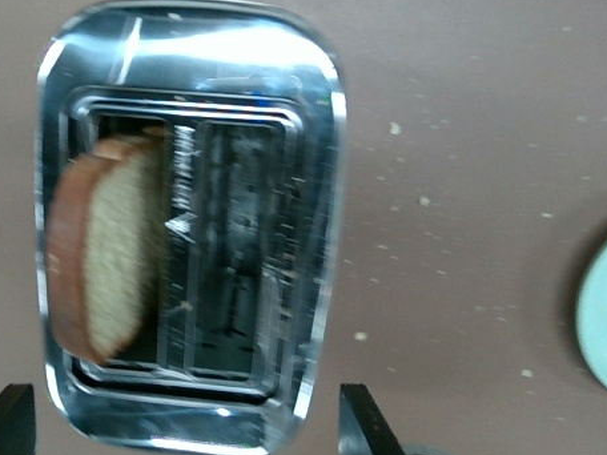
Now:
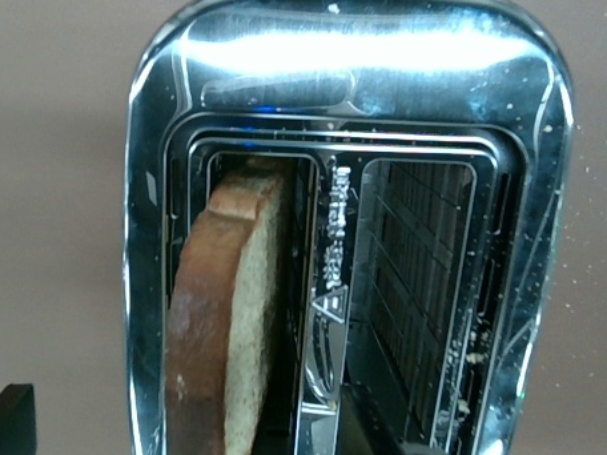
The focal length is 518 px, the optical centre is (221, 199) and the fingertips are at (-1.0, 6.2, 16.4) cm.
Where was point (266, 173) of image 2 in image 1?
[140, 134]
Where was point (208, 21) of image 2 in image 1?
[90, 22]
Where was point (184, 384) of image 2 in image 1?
[54, 260]
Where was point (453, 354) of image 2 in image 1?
[269, 267]
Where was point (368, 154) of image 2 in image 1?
[203, 119]
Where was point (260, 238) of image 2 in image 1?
[128, 176]
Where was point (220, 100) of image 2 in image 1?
[101, 77]
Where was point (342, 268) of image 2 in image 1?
[191, 201]
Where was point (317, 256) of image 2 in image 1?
[170, 190]
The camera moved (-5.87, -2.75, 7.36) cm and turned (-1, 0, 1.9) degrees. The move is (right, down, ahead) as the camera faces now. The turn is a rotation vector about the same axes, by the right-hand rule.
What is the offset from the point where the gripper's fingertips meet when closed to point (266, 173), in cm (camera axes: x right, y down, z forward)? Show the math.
Match in image 1: (140, 134)
Lens distortion: small
Corrected for the turn = (140, 134) rotated by (1, 0, -1.9) degrees = (138, 128)
Shift in x = 138 − 266 = -128 px
Pixels from centre = 138 − 221 = -83 px
Depth = (focal length × move right − pixels from centre × move ahead) / shift = (518 × (-5.87) − (-83) × 7.36) / (-128) = (-3040.66 − (-610.88)) / (-128) = -2429.78 / (-128) = 19.0 cm
Right of the camera = (x − centre x) × depth / focal length = (266 − 221) × 19.0 / 518 = 1.7 cm
Down from the camera = (y − centre y) × depth / focal length = (173 − 199) × 19.0 / 518 = -1.0 cm
Offset = (right, down, depth) − fingertips = (1.7, -1.0, 19.0) − (-1.0, 6.2, 16.4) = (2.7, -7.2, 2.6) cm
Between the fingers? no
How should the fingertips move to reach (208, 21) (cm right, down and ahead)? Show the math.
Match in image 1: (90, 22)
Lens distortion: small
Corrected for the turn = (90, 22) rotated by (1, 0, -1.9) degrees = (83, 16)
Shift in x = 83 − 208 = -125 px
Pixels from centre = 83 − 221 = -138 px
Depth = (focal length × move right − pixels from centre × move ahead) / shift = (518 × (-5.87) − (-138) × 7.36) / (-125) = (-3040.66 − (-1015.68)) / (-125) = -2024.98 / (-125) = 16.2 cm
Right of the camera = (x − centre x) × depth / focal length = (208 − 221) × 16.2 / 518 = -0.4 cm
Down from the camera = (y − centre y) × depth / focal length = (21 − 199) × 16.2 / 518 = -5.6 cm
Offset = (right, down, depth) − fingertips = (-0.4, -5.6, 16.2) − (-1.0, 6.2, 16.4) = (0.6, -11.8, -0.2) cm
Between the fingers? no
